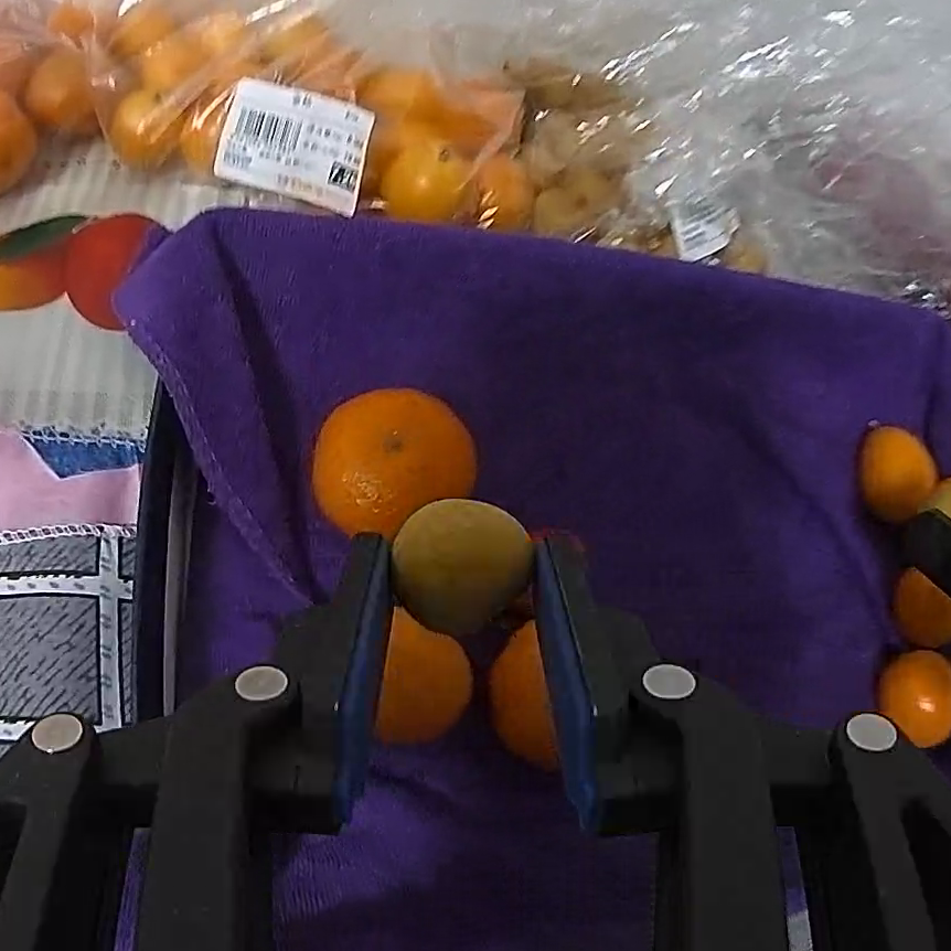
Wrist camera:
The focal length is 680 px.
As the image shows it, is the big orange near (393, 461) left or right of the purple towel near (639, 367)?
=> Left
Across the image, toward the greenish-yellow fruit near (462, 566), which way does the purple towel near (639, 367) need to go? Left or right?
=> Left
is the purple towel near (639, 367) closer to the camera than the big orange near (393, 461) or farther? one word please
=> Farther
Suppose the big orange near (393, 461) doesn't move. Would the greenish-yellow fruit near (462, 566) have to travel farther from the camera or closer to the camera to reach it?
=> Farther
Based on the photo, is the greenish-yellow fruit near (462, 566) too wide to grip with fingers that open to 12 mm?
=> Yep
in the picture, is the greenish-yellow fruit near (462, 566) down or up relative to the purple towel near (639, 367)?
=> Down
